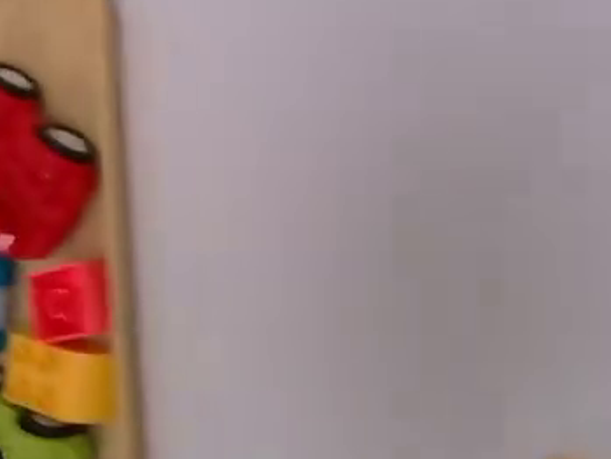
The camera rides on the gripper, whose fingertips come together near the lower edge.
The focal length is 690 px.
Prompt: How far must the end effector move forward until its tips are level with the black wheel seen at (x=34, y=423)? I need it in millimeters.
Response: 165 mm along the approach axis.

Prompt: how far left-right is the yellow curved block seen at (x=65, y=382) relative to the hand
I need it in millimeters.
Response: About 113 mm to the left, I think.

Prompt: Is the black wheel seen at (x=34, y=423) on the gripper's right or left side?
Response: My answer: left.

Prompt: How far should the end effector advance along its axis to be level with the yellow curved block seen at (x=65, y=382)? I need it in millimeters.
Response: About 162 mm, forward only.

